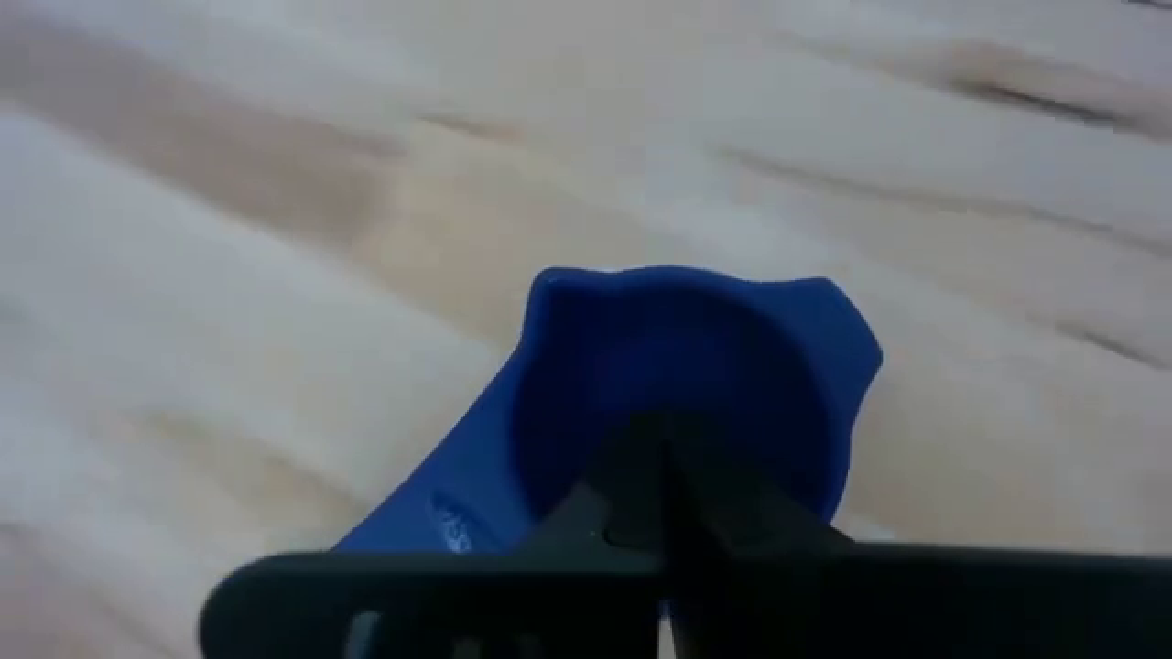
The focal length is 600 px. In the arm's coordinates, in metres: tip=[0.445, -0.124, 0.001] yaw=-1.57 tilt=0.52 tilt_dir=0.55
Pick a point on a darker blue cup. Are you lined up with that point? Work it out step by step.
Darker blue cup: at (685, 339)
Going straight down, the gripper lands at: (653, 429)
Error right in the image ≈ 0.007 m
Error up in the image ≈ 0.016 m
Image right, in the arm's axes = (cos(yaw), sin(yaw)) = (cos(-1.57), sin(-1.57)) = (0.001, -1.000)
Image up, in the arm's axes = (-sin(yaw), cos(yaw)) = (1.000, 0.001)
Move = error right * image right + error up * image up = 0.007 * (0.001, -1.000) + 0.016 * (1.000, 0.001) = (0.016, -0.007) m
Target = tip + move = (0.445, -0.124) + (0.016, -0.007) = (0.461, -0.131) m
Distance to move = sqrt(0.016^2 + (-0.007)^2) = 0.017 m
Lined up (within 0.02 m)? 0.017 < 0.02, so yes
